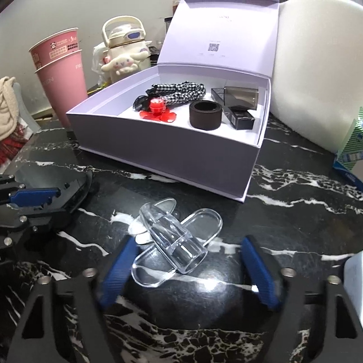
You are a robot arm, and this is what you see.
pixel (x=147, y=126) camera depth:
0.130 meters
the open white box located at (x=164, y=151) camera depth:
0.143 meters
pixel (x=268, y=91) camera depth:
0.198 meters
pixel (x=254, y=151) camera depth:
0.104 meters
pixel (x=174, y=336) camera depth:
0.077 meters
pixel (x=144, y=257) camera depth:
0.116 meters
